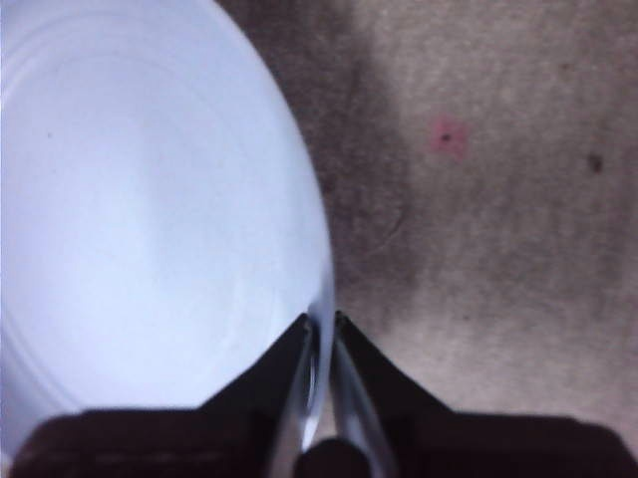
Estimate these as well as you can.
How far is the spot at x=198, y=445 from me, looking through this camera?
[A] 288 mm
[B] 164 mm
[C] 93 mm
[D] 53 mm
[D]

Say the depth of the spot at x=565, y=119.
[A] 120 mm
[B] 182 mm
[A]

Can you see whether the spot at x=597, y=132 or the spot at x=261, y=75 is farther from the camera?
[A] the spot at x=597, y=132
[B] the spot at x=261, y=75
[B]

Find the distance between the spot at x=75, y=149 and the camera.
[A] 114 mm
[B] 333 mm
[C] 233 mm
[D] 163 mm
[D]

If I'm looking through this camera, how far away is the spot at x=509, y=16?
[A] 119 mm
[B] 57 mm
[A]

